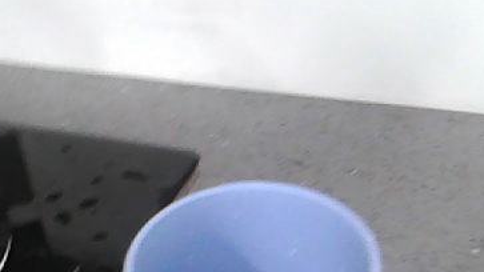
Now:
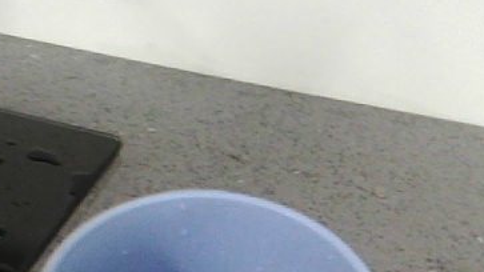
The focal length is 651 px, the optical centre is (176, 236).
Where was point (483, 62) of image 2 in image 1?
out of view
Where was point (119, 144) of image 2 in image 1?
[197, 159]
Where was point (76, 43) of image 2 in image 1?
[159, 75]
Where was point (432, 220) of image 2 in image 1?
[478, 205]
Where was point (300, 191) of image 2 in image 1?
[356, 187]
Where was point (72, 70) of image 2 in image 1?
[156, 99]
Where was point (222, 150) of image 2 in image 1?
[286, 157]
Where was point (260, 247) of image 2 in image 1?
[295, 225]
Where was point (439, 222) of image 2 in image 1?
out of view
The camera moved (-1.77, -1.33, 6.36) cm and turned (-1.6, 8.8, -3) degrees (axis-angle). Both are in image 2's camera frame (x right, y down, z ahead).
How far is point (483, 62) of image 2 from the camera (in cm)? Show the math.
Same point in image 1: out of view, so can't triangulate
Estimated depth: about 39.1 cm
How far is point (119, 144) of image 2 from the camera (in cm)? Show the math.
Same point in image 1: (197, 159)
Lens distortion: small
With the camera's turn undone = (197, 159) rotated by (1.6, -8.8, 3) degrees = (101, 138)
Disparity in x = 101 - 119 = -18 px
Pixels from centre = 101 - 176 = -75 px
Depth = (focal length * move right - pixels from centre * move ahead) / disparity = (651 * (-1.77) - (-75) * 6.36) / (-18) = (-1152.27 - (-477)) / (-18) = -675.27 / (-18) = 37.5 cm
